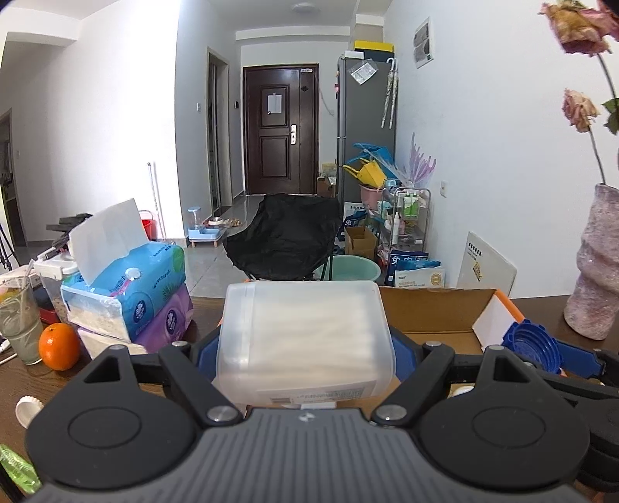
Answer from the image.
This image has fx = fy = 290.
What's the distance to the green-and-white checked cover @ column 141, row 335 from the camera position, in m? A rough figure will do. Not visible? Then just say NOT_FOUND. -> NOT_FOUND
